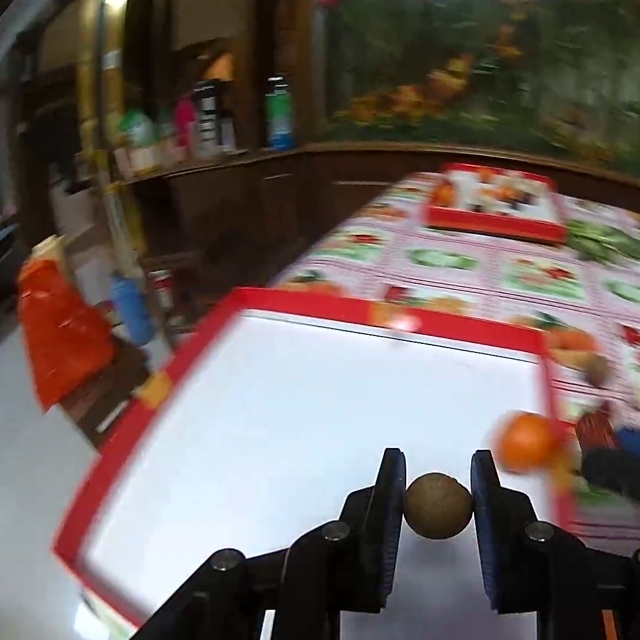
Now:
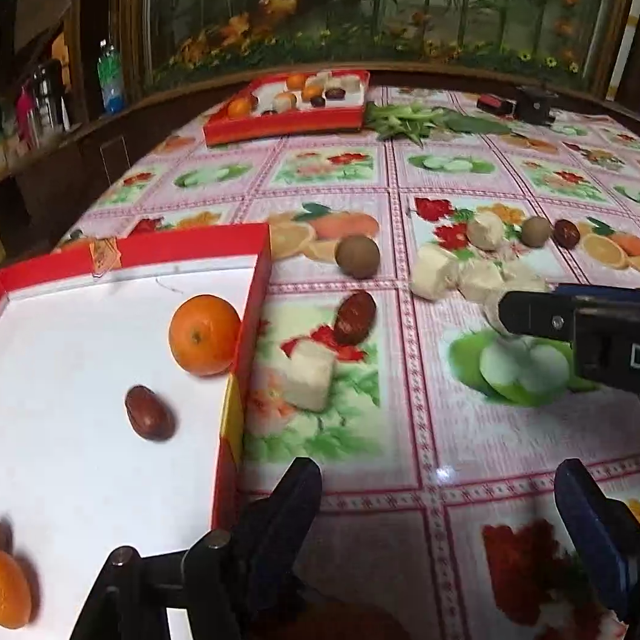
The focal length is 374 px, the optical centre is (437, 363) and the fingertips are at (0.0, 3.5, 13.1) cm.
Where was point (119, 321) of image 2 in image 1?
[409, 377]
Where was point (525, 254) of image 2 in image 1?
out of view
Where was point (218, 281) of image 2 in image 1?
[497, 365]
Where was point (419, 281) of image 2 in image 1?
[637, 398]
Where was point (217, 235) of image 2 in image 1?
[496, 331]
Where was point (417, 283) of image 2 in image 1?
[636, 399]
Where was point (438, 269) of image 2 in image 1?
out of view
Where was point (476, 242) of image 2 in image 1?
out of view
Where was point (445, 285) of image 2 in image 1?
out of view
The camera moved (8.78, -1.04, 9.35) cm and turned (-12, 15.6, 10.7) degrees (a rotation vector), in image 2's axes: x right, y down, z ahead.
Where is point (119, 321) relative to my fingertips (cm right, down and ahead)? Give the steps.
Match in image 1: (409, 377)
Lens distortion: too large to triangulate
Depth by eye ≈ 15.4 cm
Right of the camera ≈ -18.1 cm
Down from the camera ≈ -2.4 cm
From the fingertips = (right, down, depth) - fingertips = (-18.1, -2.4, 15.4) - (0.0, 3.5, 13.1) = (-18.1, -5.9, 2.3) cm
Between the fingers? no
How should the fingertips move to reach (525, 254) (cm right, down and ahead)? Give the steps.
Match in image 1: out of view, so can't triangulate
Depth by eye ≈ 24.8 cm
Right of the camera ≈ 6.1 cm
Down from the camera ≈ -7.6 cm
From the fingertips = (right, down, depth) - fingertips = (6.1, -7.6, 24.8) - (0.0, 3.5, 13.1) = (6.1, -11.1, 11.7) cm
Between the fingers? no
